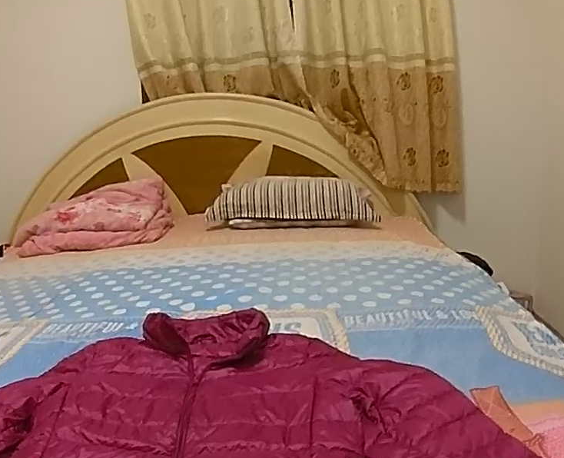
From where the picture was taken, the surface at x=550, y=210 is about 188 cm away.
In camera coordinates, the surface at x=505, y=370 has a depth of 61 cm.
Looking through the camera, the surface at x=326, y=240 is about 147 cm away.
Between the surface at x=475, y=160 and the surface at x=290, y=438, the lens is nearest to the surface at x=290, y=438.
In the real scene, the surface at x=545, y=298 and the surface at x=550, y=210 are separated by 41 cm, point to point.
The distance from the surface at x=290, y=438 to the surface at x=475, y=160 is 182 cm.
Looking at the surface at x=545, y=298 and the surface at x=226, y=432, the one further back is the surface at x=545, y=298.
